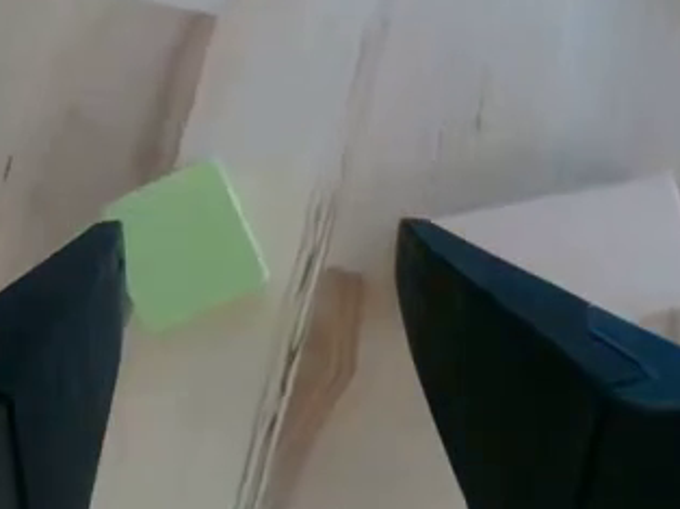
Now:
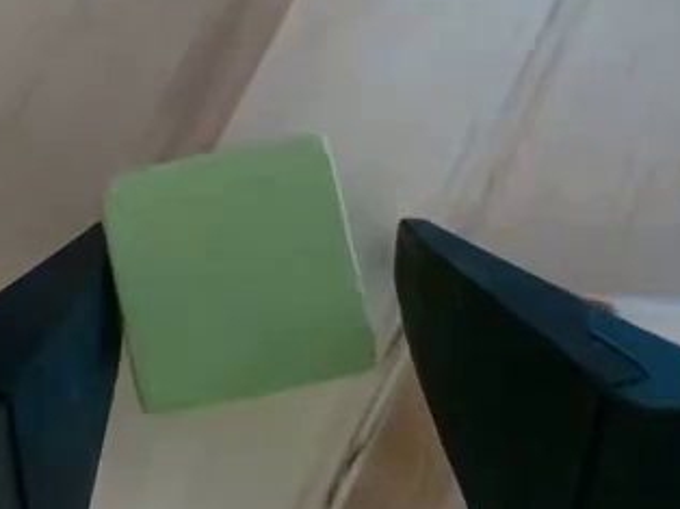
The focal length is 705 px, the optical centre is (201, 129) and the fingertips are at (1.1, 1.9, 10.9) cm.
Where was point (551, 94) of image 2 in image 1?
[370, 103]
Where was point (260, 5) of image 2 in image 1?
[180, 86]
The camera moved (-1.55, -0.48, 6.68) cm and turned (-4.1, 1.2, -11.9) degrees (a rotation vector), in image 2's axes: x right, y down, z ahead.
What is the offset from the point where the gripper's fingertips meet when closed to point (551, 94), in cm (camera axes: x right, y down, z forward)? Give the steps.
Match in image 1: (370, 103)
Lens distortion: small
Without the rotation = (370, 103) rotated by (4.1, -1.2, 11.9) degrees = (362, 87)
Parallax in x = 362 - 551 = -189 px
Pixels from centre = 362 - 201 = 161 px
Depth = (focal length * move right - pixels from centre * move ahead) / parallax = (705 * (-1.55) - 161 * 6.68) / (-189) = (-1092.75 - 1075.48) / (-189) = -2168.23 / (-189) = 11.5 cm
Right of the camera = (x - centre x) * depth / focal length = (551 - 201) * 11.5 / 705 = 5.7 cm
Down from the camera = (y - centre y) * depth / focal length = (94 - 129) * 11.5 / 705 = -0.6 cm
From the fingertips = (right, down, depth) - fingertips = (5.7, -0.6, 11.5) - (1.1, 1.9, 10.9) = (4.6, -2.5, 0.6) cm
Between the fingers? no
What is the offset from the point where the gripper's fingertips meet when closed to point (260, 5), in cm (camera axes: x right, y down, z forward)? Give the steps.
Match in image 1: (180, 86)
Lens distortion: small
Without the rotation = (180, 86) rotated by (4.1, -1.2, 11.9) degrees = (180, 30)
Parallax in x = 180 - 260 = -80 px
Pixels from centre = 180 - 201 = -21 px
Depth = (focal length * move right - pixels from centre * move ahead) / parallax = (705 * (-1.55) - (-21) * 6.68) / (-80) = (-1092.75 - (-140.28)) / (-80) = -952.47 / (-80) = 11.9 cm
Right of the camera = (x - centre x) * depth / focal length = (260 - 201) * 11.9 / 705 = 1.0 cm
Down from the camera = (y - centre y) * depth / focal length = (5 - 129) * 11.9 / 705 = -2.1 cm
From the fingertips = (right, down, depth) - fingertips = (1.0, -2.1, 11.9) - (1.1, 1.9, 10.9) = (-0.1, -4.0, 1.0) cm
Between the fingers? no
